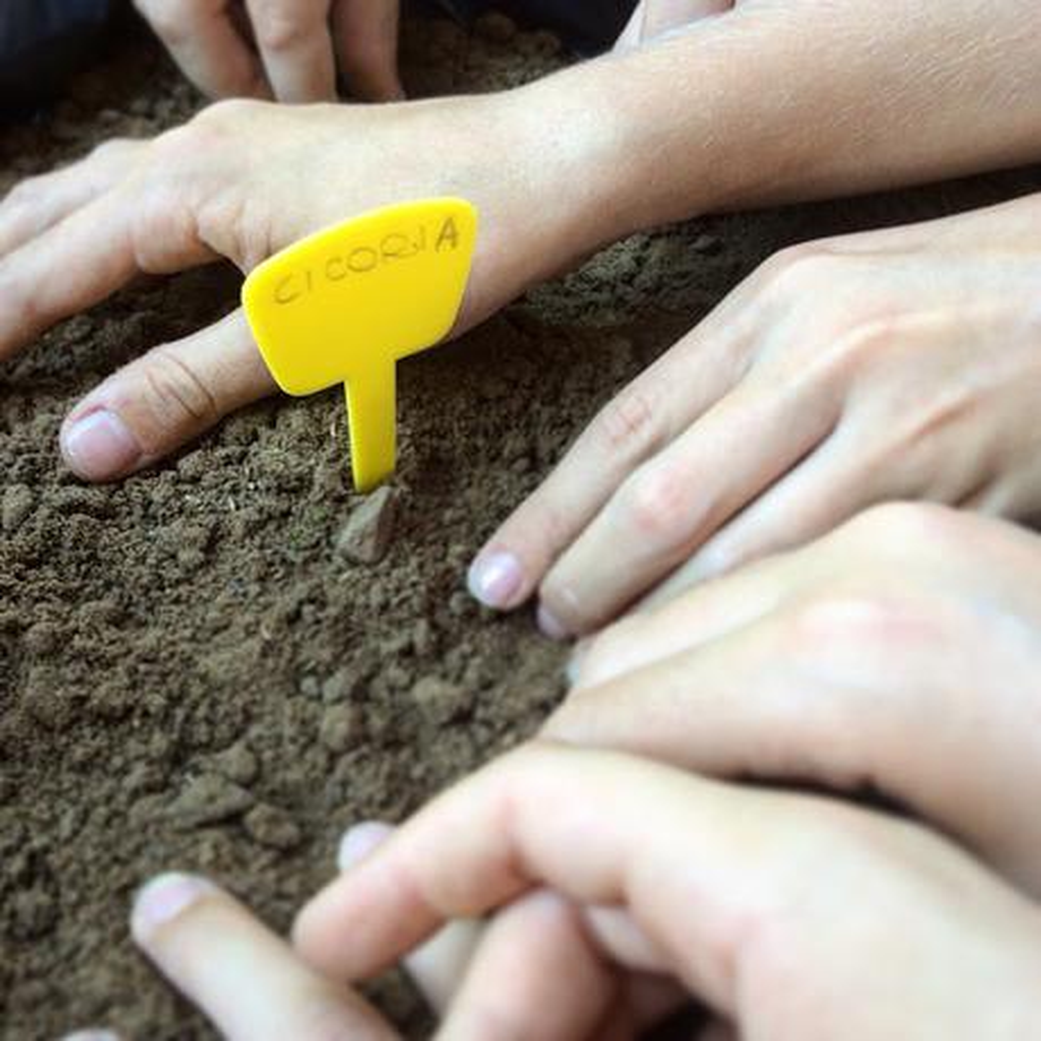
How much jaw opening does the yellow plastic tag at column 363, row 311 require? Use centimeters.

5.8 centimetres

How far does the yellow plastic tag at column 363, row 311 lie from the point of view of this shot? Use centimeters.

50.2 centimetres

